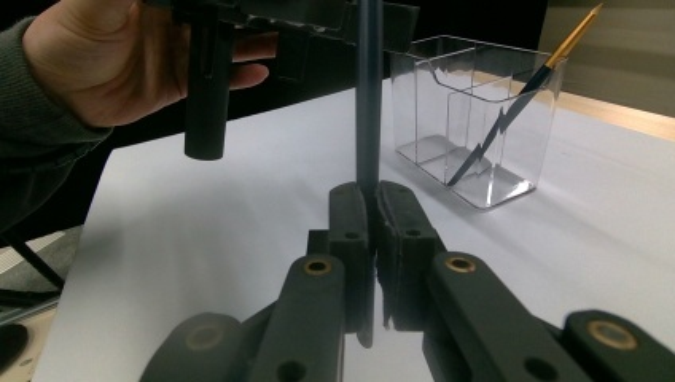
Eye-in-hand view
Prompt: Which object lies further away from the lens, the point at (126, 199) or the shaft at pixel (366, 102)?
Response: the point at (126, 199)

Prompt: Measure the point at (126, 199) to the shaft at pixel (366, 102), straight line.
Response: 33.7 centimetres

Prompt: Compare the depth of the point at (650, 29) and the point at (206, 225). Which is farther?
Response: the point at (650, 29)

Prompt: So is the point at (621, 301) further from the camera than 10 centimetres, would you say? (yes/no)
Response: yes

